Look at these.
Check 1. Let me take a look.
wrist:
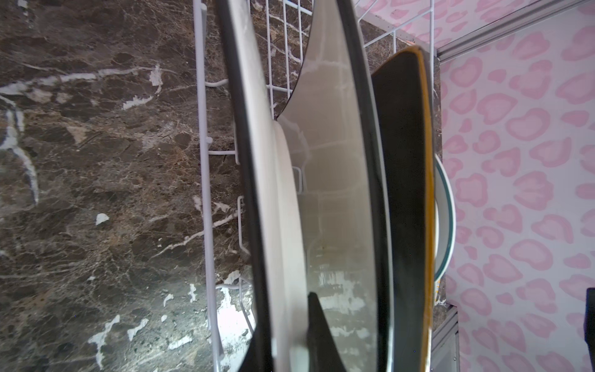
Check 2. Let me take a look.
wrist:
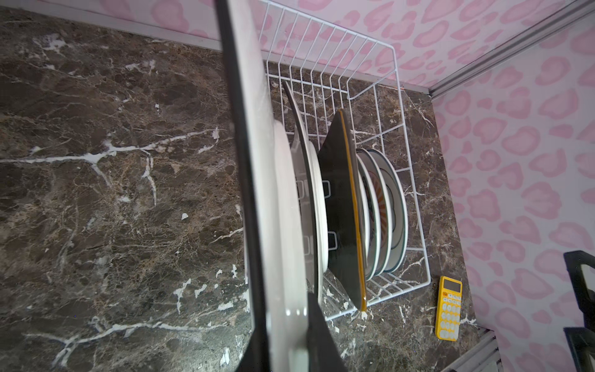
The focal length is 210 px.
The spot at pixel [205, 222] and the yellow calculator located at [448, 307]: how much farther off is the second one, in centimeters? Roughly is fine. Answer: 19 cm
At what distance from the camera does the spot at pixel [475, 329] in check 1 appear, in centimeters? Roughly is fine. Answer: 63 cm
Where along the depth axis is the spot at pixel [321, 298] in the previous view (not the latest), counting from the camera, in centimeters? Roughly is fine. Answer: 9 cm
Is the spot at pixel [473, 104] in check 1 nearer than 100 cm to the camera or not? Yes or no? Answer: Yes
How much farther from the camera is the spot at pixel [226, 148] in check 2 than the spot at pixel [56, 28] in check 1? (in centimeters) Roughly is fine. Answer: 20 cm
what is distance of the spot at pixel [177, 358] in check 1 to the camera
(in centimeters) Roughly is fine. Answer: 23 cm
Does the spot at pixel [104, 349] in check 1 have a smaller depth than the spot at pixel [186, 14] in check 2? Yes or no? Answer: Yes
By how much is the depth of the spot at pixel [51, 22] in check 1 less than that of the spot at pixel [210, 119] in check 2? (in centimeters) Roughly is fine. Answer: 20 cm
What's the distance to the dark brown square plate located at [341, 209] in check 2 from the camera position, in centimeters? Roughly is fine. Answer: 24 cm
